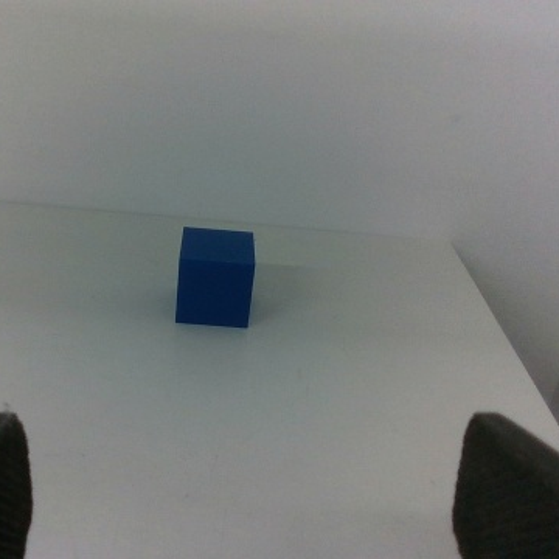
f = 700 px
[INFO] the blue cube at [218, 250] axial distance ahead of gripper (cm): 35.3
